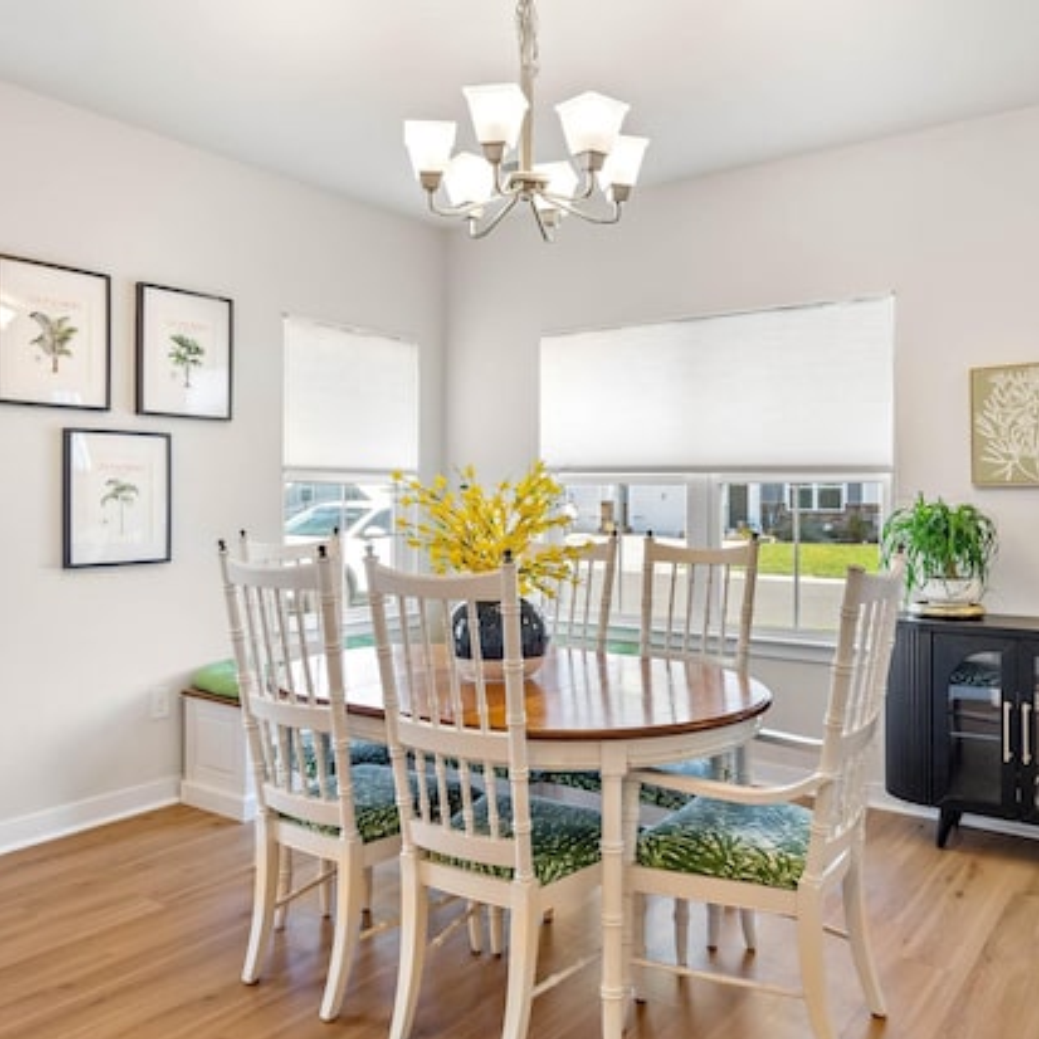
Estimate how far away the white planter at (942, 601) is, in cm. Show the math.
Opposite edges: (909, 598), (982, 599)
Actual size ≈ 27.9 cm
Apparent size = √((982 − 909)² + (599 − 598)²) = 73 px
Focal length ≈ 960 px
Distance from the camera = focal length × actual size ÷ apparent size = 960 × 27.9 ÷ 73 = 366.9 cm
